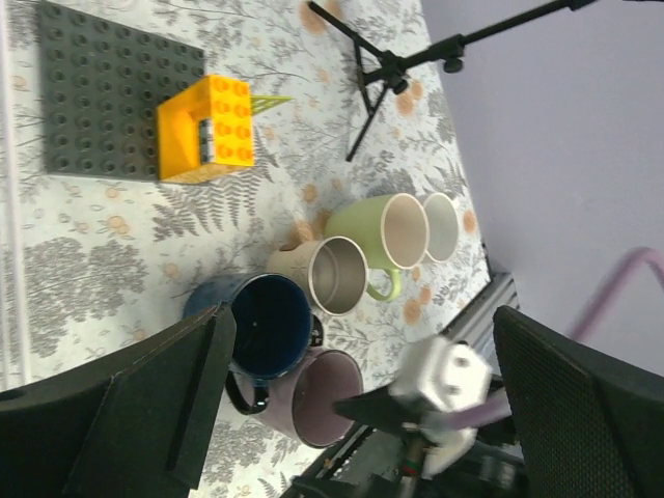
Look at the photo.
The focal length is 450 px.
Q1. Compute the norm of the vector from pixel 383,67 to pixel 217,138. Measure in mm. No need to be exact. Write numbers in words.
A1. two hundred eighty-eight millimetres

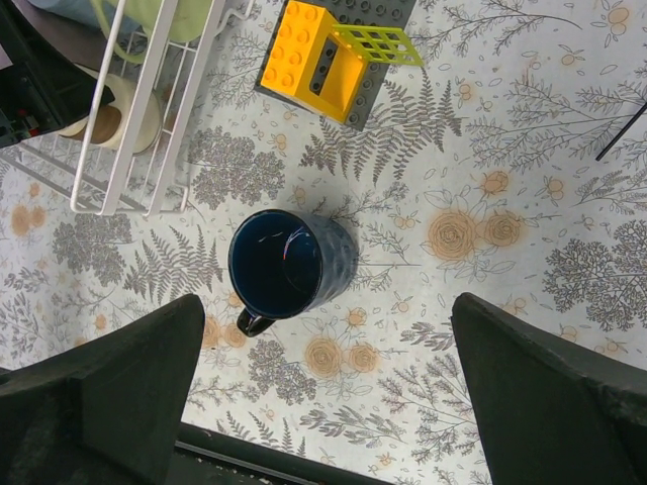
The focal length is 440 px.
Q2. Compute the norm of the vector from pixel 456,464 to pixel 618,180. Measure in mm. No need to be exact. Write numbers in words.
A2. two hundred sixty-nine millimetres

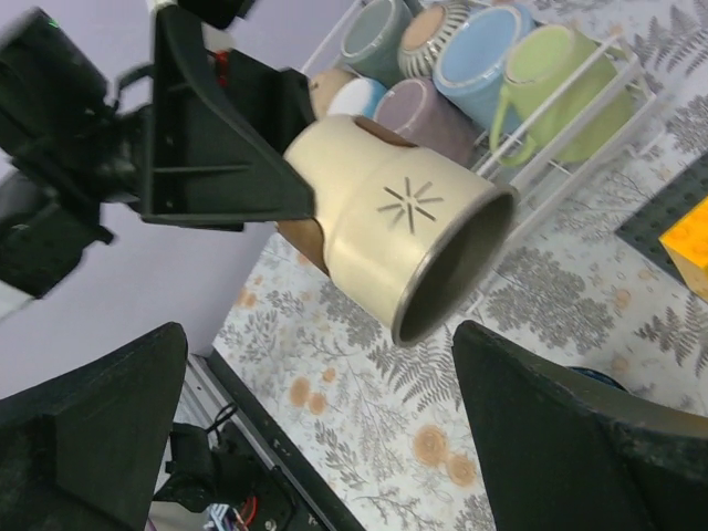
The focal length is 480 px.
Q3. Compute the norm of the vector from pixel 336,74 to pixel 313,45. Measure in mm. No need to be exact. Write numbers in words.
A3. two hundred thirty-six millimetres

